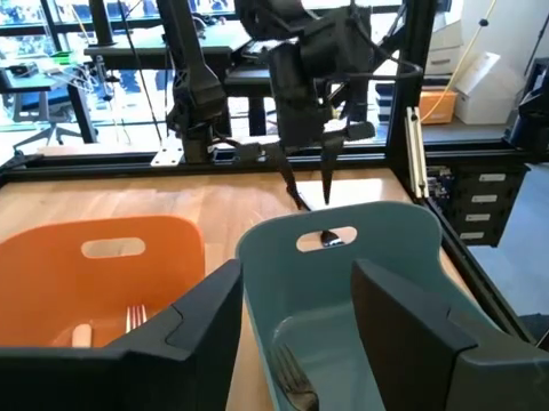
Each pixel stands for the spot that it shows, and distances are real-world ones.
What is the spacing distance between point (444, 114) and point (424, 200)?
9.997 ft

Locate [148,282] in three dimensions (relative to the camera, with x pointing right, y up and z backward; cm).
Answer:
(-12.9, -7.8, -37.1)

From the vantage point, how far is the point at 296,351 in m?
0.35

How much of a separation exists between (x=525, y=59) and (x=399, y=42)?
131.03 inches

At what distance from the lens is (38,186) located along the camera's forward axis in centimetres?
65.0

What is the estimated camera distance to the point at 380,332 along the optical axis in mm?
86

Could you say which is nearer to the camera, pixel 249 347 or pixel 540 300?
pixel 249 347

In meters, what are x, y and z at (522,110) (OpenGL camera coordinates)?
(0.434, 0.167, -0.660)

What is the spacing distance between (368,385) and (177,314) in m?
0.31

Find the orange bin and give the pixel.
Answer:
[29, 268]

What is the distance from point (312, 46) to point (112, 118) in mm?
2467

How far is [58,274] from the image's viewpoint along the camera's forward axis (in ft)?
1.15

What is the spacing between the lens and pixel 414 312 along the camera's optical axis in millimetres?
73

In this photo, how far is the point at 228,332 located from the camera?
3.15 inches

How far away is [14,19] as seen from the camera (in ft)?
9.24

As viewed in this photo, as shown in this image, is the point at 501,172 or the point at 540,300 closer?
the point at 501,172

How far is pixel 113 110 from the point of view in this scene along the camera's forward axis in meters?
2.53

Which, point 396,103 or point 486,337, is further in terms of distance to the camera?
point 396,103
